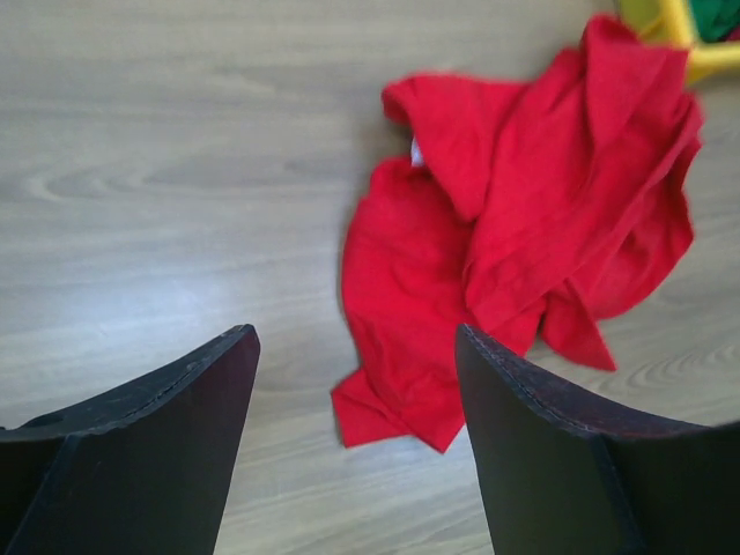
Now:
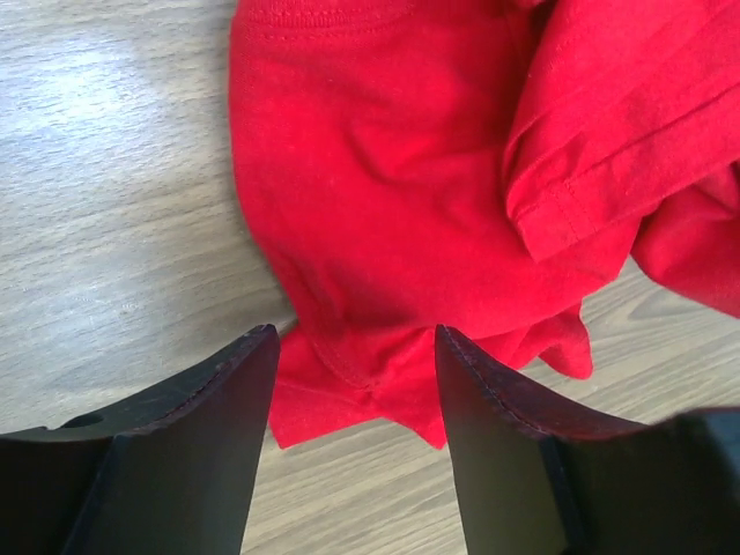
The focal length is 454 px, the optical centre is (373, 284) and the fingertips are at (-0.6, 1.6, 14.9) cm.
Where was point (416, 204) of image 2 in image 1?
[424, 306]
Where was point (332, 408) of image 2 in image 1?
[378, 423]
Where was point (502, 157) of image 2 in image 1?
[461, 278]
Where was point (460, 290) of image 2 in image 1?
[448, 349]
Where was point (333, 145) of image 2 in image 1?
[386, 274]
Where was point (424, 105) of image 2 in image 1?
[426, 260]
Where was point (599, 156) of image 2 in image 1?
[506, 280]
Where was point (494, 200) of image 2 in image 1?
[460, 303]
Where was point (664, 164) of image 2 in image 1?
[535, 282]
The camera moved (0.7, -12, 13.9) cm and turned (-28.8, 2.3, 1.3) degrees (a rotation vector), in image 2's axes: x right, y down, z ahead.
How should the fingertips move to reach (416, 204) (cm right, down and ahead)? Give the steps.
Same point in image 1: (424, 306)
Lens distortion: small
Corrected for the turn = (424, 306) rotated by (28.8, -2.3, -1.3) degrees = (408, 62)
Parallax in y = 62 - 204 = -142 px
Pixels from centre = 62 - 284 = -222 px
Depth = (focal length · move down - pixels from centre · move ahead) / parallax = (454 · (-12) - (-222) · 13.9) / (-142) = (-5448 - (-3085.8)) / (-142) = -2362.2 / (-142) = 16.6 cm
Right of the camera = (x - centre x) · depth / focal length = (416 - 373) · 16.6 / 454 = 1.6 cm
Down from the camera = (y - centre y) · depth / focal length = (204 - 284) · 16.6 / 454 = -2.9 cm
Offset = (right, down, depth) - fingertips = (1.6, -2.9, 16.6) - (-0.6, 1.6, 14.9) = (2.2, -4.5, 1.7) cm
Would closing now pinch that exact spot? no
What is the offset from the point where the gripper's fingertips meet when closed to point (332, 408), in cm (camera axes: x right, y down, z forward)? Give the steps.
Same point in image 1: (378, 423)
Lens distortion: small
Corrected for the turn = (378, 423) rotated by (28.8, -2.3, -1.3) degrees = (360, 189)
Parallax in y = 189 - 408 = -219 px
Pixels from centre = 189 - 284 = -95 px
Depth = (focal length · move down - pixels from centre · move ahead) / parallax = (454 · (-12) - (-95) · 13.9) / (-219) = (-5448 - (-1320.5)) / (-219) = -4127.5 / (-219) = 18.8 cm
Right of the camera = (x - centre x) · depth / focal length = (332 - 373) · 18.8 / 454 = -1.7 cm
Down from the camera = (y - centre y) · depth / focal length = (408 - 284) · 18.8 / 454 = 5.1 cm
Offset = (right, down, depth) - fingertips = (-1.7, 5.1, 18.8) - (-0.6, 1.6, 14.9) = (-1.1, 3.5, 3.9) cm
Would closing now pinch that exact spot? no
